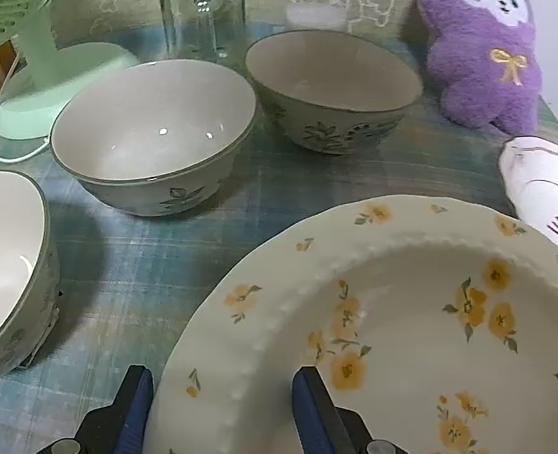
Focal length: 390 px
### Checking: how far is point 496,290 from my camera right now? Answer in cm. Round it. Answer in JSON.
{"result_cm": 14}

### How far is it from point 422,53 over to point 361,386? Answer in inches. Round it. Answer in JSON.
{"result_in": 17}

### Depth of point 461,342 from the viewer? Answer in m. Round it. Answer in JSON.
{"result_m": 0.14}

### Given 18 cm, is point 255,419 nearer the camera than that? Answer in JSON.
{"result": true}

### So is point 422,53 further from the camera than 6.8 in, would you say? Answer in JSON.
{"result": true}

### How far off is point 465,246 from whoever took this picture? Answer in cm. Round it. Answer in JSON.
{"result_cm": 14}

